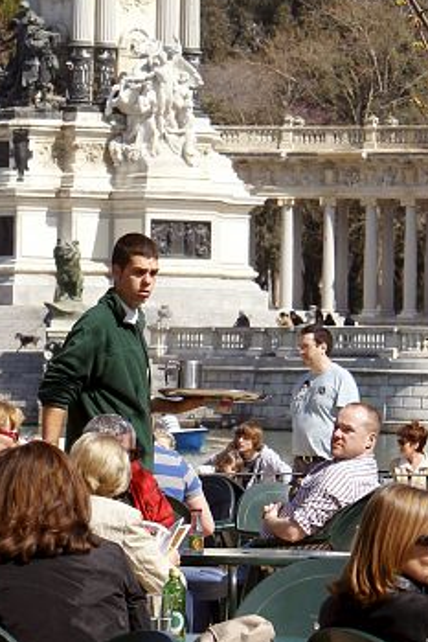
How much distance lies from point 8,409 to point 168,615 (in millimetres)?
4063

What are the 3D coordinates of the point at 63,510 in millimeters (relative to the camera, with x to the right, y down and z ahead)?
(-368, 462, 9745)

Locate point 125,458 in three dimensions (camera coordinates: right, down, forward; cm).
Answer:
(-26, 41, 1194)

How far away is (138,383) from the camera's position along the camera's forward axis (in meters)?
15.2

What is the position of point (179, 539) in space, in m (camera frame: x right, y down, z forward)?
(-0.10, 0.66, 11.98)

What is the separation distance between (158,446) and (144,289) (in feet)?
9.97

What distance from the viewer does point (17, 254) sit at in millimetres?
74257

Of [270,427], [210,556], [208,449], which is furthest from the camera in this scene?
[270,427]

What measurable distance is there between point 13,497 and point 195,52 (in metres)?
65.0

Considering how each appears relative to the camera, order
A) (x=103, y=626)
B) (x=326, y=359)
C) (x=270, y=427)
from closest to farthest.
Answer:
(x=103, y=626) < (x=326, y=359) < (x=270, y=427)

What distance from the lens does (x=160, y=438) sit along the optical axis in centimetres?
1869

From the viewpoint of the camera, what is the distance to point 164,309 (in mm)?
71507

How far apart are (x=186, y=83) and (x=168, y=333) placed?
5636mm

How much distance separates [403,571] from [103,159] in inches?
2535

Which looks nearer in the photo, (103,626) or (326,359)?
(103,626)

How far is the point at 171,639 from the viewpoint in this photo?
8141 millimetres

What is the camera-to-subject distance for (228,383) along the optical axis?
222 feet

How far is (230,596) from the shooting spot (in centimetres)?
1561

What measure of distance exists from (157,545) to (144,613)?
4.42 feet

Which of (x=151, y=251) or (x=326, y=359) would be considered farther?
(x=326, y=359)

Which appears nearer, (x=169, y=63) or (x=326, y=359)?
(x=326, y=359)

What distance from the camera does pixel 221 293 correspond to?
73.3m

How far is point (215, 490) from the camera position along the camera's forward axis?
861 inches
